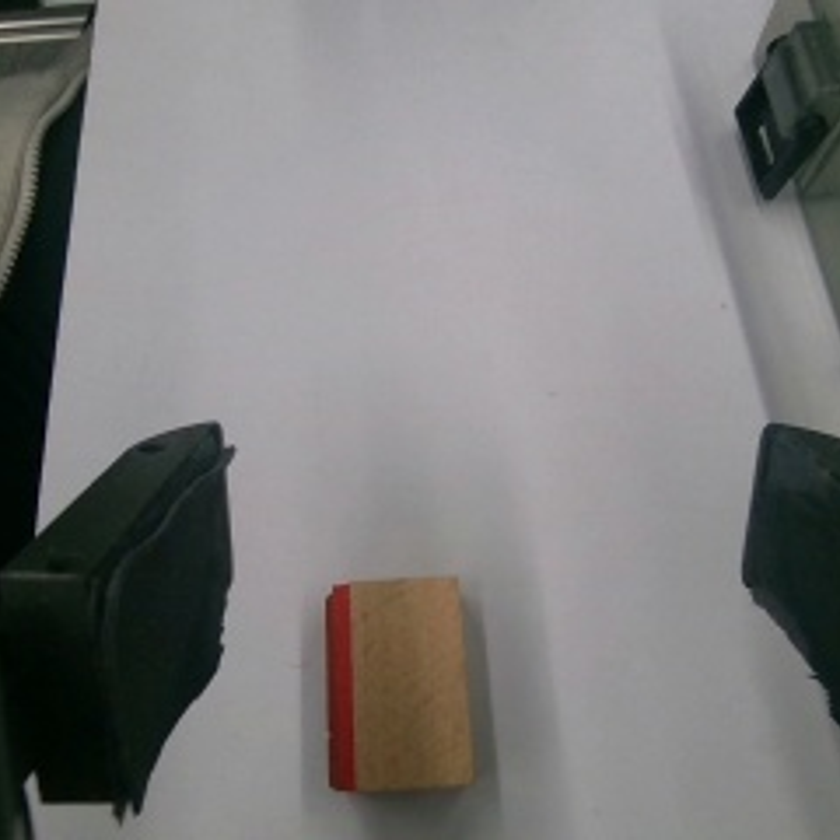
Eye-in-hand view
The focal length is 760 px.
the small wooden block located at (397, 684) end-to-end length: 3 cm
